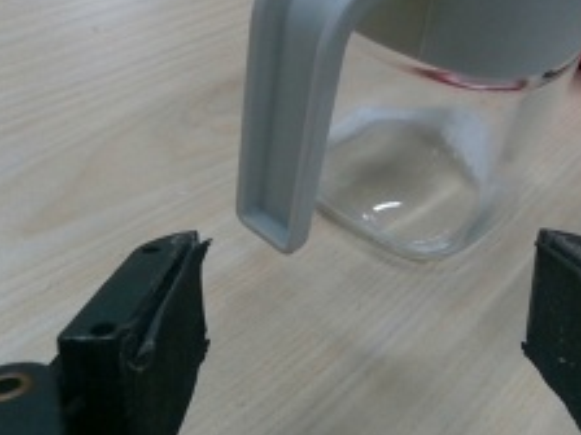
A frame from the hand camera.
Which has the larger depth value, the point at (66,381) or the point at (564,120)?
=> the point at (564,120)
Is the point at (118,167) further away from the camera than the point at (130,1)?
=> no
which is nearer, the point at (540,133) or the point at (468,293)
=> the point at (468,293)
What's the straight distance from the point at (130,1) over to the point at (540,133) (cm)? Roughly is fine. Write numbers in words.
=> twenty-two centimetres
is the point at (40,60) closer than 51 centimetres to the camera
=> yes
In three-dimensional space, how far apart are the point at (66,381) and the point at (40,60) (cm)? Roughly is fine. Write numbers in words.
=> twenty-two centimetres
